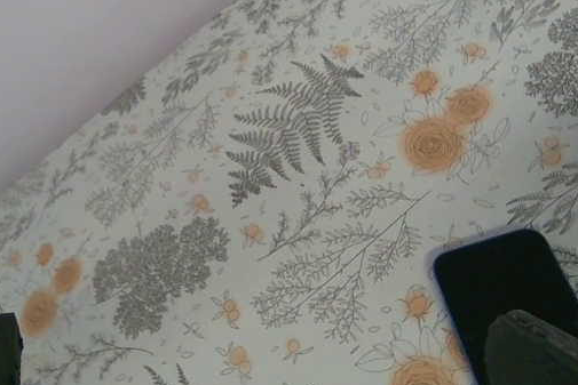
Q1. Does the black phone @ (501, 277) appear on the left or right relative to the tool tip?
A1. right

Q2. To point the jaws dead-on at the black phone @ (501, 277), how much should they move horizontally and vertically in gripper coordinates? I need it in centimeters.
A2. 15.8 centimeters to the right, then 12.4 centimeters down

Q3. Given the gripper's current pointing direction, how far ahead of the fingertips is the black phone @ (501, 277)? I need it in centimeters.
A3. 17.9 centimeters

